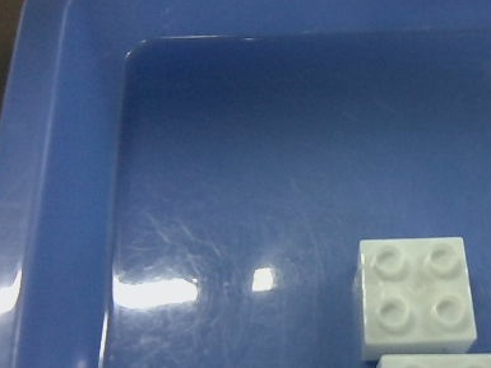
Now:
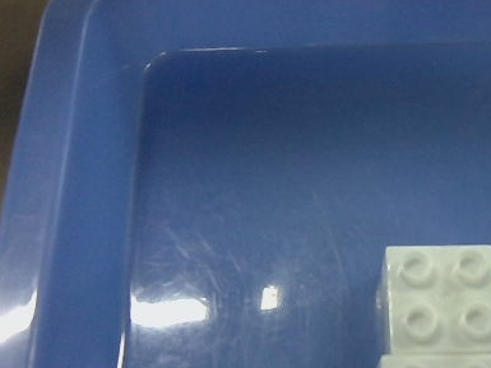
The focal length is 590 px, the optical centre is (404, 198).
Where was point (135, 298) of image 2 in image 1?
[118, 281]
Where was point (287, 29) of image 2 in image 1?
[266, 18]
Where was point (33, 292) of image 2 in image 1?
[17, 275]
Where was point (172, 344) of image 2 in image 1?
[153, 326]
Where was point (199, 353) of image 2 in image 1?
[180, 334]
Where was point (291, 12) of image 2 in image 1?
[270, 0]
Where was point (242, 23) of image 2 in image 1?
[222, 11]
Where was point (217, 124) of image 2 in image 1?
[197, 111]
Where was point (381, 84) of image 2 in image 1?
[359, 72]
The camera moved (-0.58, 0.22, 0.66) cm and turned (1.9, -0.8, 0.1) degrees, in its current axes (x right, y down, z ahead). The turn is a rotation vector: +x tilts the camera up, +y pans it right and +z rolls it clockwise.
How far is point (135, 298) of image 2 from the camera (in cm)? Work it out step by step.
In image 1: (118, 281)
Lens distortion: small
With the camera's turn undone = (118, 281) rotated by (-1.9, 0.8, -0.1) degrees = (127, 301)
Parallax in x = 127 - 135 = -8 px, too small to triangulate
Depth by eye ~ 17.6 cm
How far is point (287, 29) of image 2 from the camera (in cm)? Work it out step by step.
In image 1: (266, 18)
Lens distortion: small
With the camera's turn undone = (266, 18) rotated by (-1.9, 0.8, -0.1) degrees = (276, 40)
Parallax in x = 276 - 287 = -11 px
Pixels from centre = 276 - 404 = -128 px
Depth = (focal length * move right - pixels from centre * move ahead) / parallax = (590 * (-0.58) - (-128) * 0.66) / (-11) = (-342.2 - (-84.48)) / (-11) = -257.72 / (-11) = 23.4 cm
